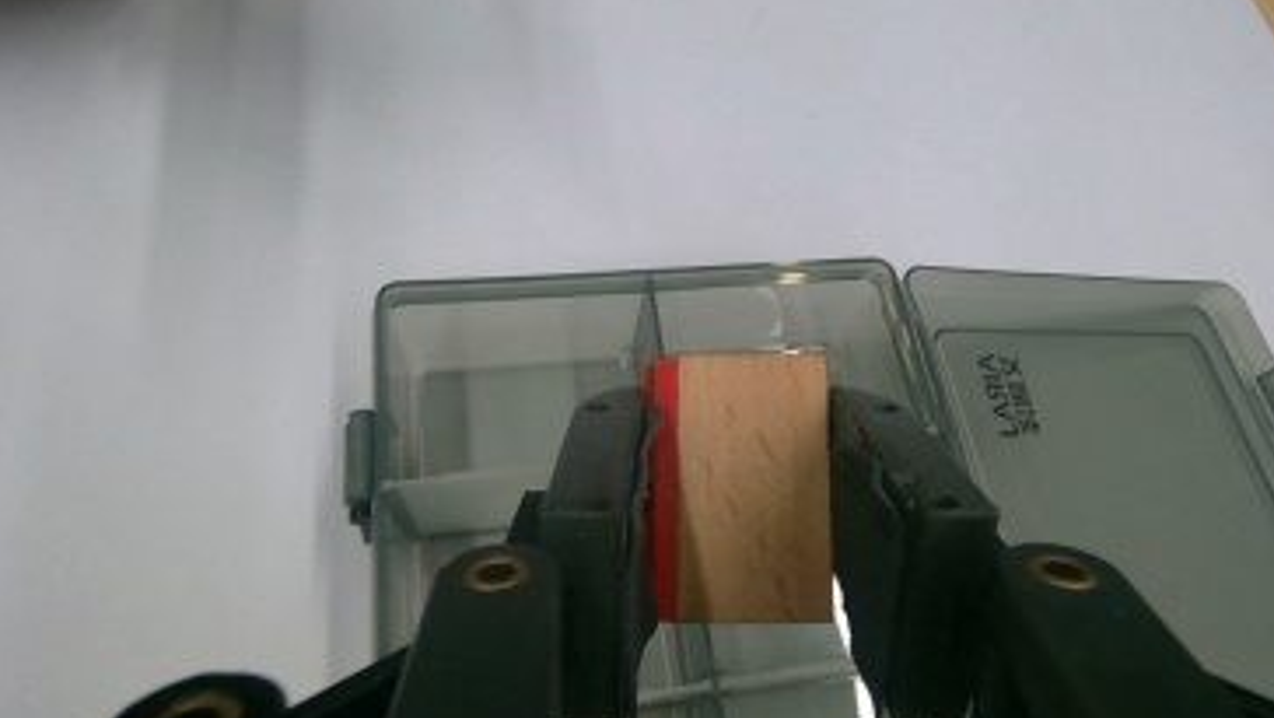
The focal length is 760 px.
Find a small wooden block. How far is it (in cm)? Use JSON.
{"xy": [740, 488], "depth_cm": 8.6}
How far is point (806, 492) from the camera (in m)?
0.086
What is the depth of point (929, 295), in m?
0.217
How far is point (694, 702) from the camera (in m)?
0.185
